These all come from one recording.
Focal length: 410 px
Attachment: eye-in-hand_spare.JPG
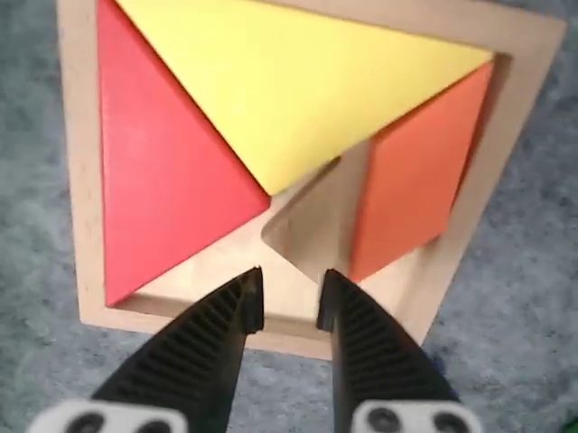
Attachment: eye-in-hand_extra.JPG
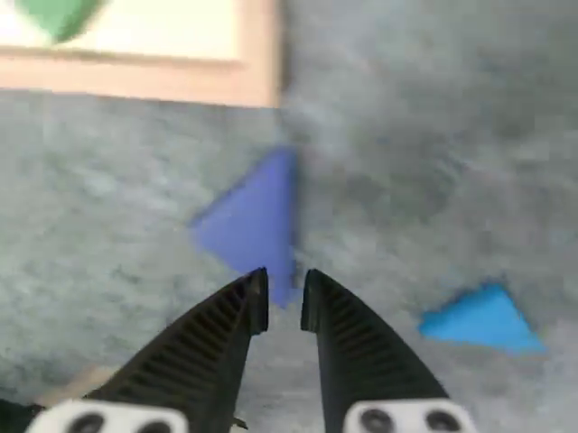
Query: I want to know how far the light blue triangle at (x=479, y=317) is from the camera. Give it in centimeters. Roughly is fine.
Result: about 15 cm
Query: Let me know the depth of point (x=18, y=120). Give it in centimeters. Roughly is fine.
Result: about 13 cm
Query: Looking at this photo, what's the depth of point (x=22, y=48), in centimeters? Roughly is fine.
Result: about 12 cm
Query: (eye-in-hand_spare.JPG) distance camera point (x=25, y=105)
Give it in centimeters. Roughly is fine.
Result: about 12 cm
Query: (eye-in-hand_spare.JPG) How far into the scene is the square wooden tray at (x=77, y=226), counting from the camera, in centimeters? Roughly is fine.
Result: about 13 cm
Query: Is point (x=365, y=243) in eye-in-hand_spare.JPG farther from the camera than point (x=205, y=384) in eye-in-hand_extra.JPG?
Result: yes
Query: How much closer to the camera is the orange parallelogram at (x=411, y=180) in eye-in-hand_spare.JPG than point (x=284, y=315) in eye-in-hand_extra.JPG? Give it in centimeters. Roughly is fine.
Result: 5 cm
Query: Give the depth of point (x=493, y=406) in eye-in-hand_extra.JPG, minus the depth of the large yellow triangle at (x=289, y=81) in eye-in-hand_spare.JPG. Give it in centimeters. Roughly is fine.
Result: 7 cm
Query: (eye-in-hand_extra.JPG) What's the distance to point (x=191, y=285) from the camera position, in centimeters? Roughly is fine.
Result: about 16 cm
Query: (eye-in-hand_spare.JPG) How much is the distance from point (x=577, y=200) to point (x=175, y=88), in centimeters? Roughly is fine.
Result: about 13 cm
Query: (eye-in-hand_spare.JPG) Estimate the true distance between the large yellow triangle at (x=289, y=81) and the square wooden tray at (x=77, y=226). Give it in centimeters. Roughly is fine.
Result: about 8 cm
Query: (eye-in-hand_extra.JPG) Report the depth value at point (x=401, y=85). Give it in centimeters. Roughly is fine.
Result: about 12 cm
